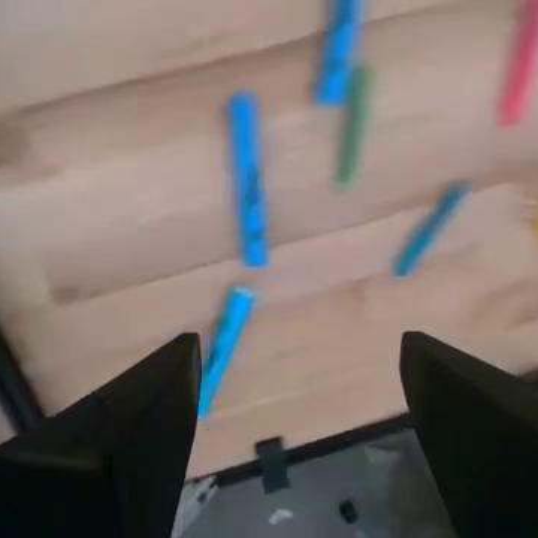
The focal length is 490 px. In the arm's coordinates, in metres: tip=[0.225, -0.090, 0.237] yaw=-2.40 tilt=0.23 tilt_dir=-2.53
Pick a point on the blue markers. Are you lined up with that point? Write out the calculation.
Blue markers: at (248, 202)
Going straight down, the gripper lands at: (194, 170)
Offset right in the image ~ 0.036 m
Offset up in the image ~ -0.024 m
Image right, in the arm's axes = (cos(yaw), sin(yaw)) = (cos(-2.40), sin(-2.40)) = (-0.737, -0.675)
Image up, in the arm's axes = (-sin(yaw), cos(yaw)) = (0.675, -0.737)
Move = offset right * image right + offset up * image up = 0.036 * (-0.737, -0.675) + (-0.024) * (0.675, -0.737) = (-0.043, -0.007) m
Goal = tip + move = (0.225, -0.090) + (-0.043, -0.007) = (0.182, -0.097) m
Distance to move = sqrt((-0.043)**2 + (-0.007)**2) = 0.044 m
Lined up (within 0.02 m)? 0.044 >= 0.02, so no
